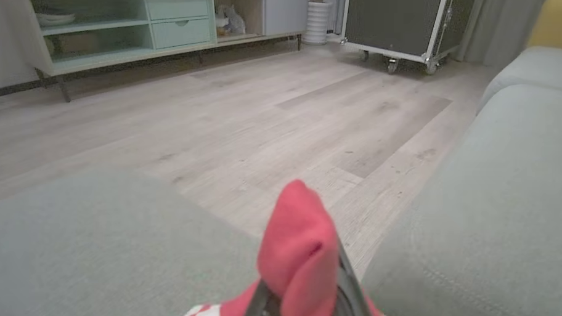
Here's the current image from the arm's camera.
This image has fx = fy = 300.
Is pixel <556, 58> or pixel <261, 42> the nearer one? Answer in a sentence.
Between pixel <261, 42> and pixel <556, 58>, the nearer to the camera turns out to be pixel <556, 58>.

Could you work out the distance between pixel <39, 90> and pixel <261, 42>, in feet? Answer in a sentence.
The segment joining pixel <39, 90> and pixel <261, 42> has a length of 6.0 ft.

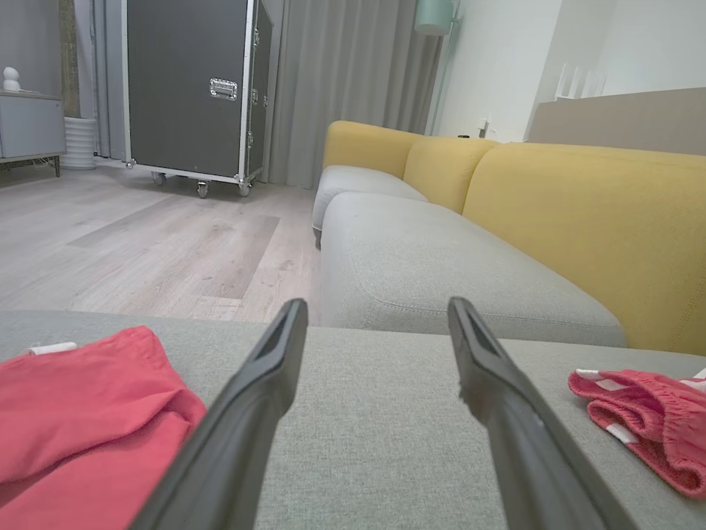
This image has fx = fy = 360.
Is the grey sofa seat seen at <433, 266> or the black wheeled case seen at <191, 89> the nearer one? Answer in a sentence.
Between the black wheeled case seen at <191, 89> and the grey sofa seat seen at <433, 266>, the nearer to the camera turns out to be the grey sofa seat.

Could you work out the distance between the black wheeled case seen at <191, 89> and the grey sofa seat seen at <433, 266>, in feet? Answer in a sentence.
The segment joining the black wheeled case seen at <191, 89> and the grey sofa seat seen at <433, 266> has a length of 7.1 ft.

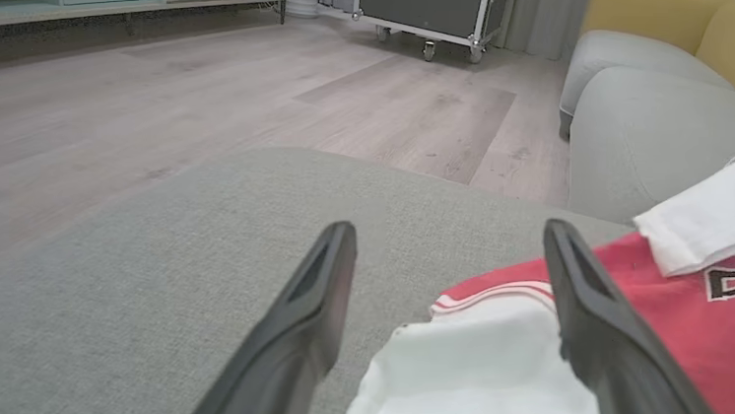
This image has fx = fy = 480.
Is pixel <673, 80> or the sleeve seen at <475, 392> the nearer one? Answer in a sentence.
Between the sleeve seen at <475, 392> and pixel <673, 80>, the nearer to the camera turns out to be the sleeve seen at <475, 392>.

Could you work out the distance between the sleeve seen at <475, 392> and pixel <538, 410>, in feet? Answer in a sentence.
The segment joining the sleeve seen at <475, 392> and pixel <538, 410> has a length of 0.1 ft.

